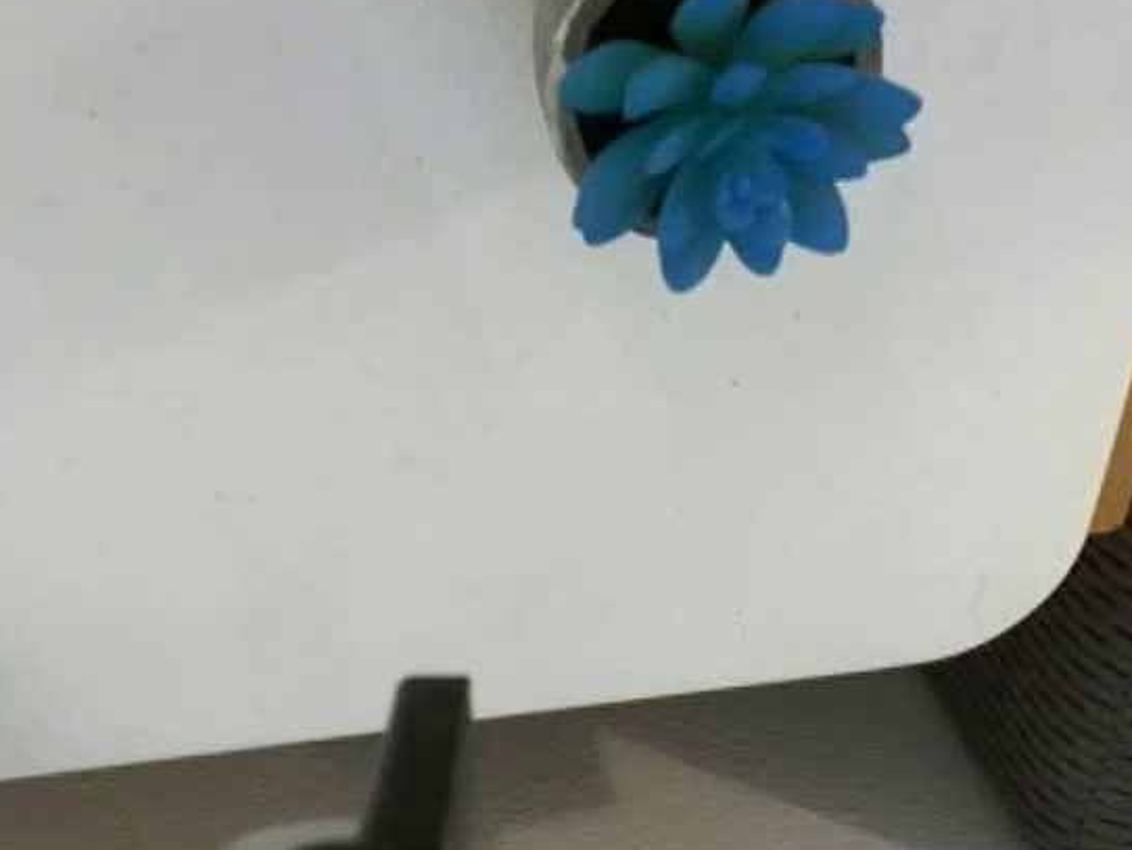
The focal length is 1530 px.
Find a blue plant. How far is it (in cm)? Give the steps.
Position in the image: (750, 105)
Endpoints: (596, 156), (914, 94)
Apparent size = √((914 − 596)² + (156 − 94)²) = 324 px
True size ≈ 5.4 cm
Depth = focal length × true size ÷ apparent size = 1530 × 5.4 ÷ 324 = 25.5 cm
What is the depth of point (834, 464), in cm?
39.9
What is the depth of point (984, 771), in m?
0.680
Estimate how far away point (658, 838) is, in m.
0.664
